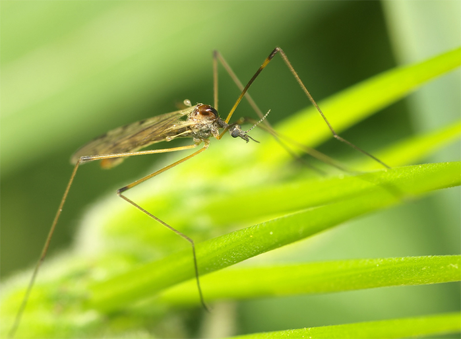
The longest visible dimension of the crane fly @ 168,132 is 2.0 centimeters.
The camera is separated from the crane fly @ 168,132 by 3.8 centimeters.
